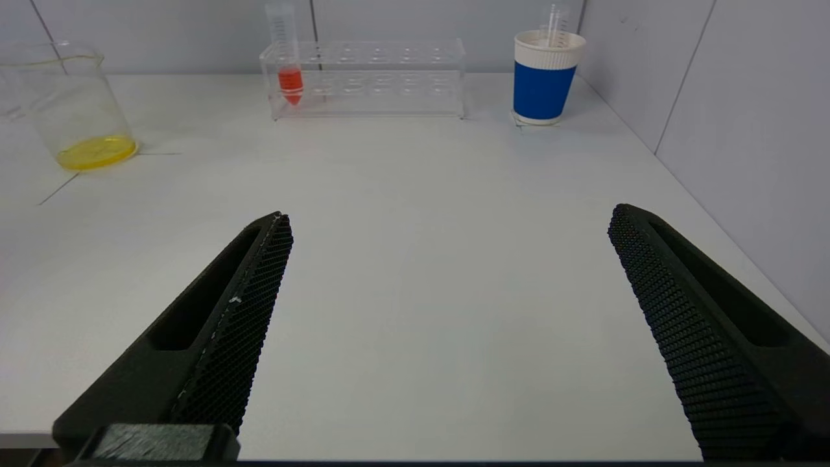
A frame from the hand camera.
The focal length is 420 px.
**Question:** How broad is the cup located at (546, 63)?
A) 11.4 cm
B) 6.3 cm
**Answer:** B

